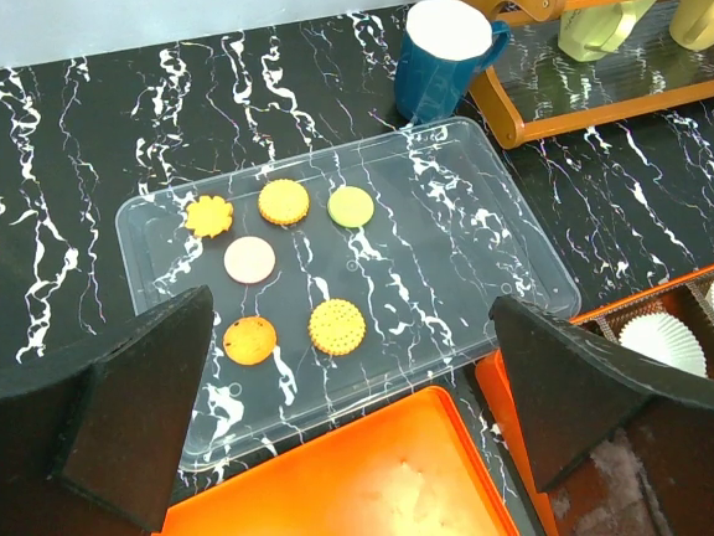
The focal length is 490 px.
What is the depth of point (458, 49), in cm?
44.0
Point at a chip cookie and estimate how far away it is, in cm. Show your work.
Position in the image: (249, 338)
Endpoints: (227, 351), (273, 329)
Size in the image = √((273 - 227)² + (351 - 329)²) = 51 px
Real size ≈ 4.1 cm
Distance from the camera = focal length × real size / size in the image = 490 × 4.1 / 51 = 39.4 cm
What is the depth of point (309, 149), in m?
0.508
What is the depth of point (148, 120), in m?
0.500
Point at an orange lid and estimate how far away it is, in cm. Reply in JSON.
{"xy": [401, 470], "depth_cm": 38.1}
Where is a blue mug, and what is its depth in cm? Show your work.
Position in the image: (450, 42)
Endpoints: (413, 120), (469, 5)
Size in the image = √((469 - 413)² + (120 - 5)²) = 128 px
Real size ≈ 12.2 cm
Distance from the camera = focal length × real size / size in the image = 490 × 12.2 / 128 = 46.7 cm
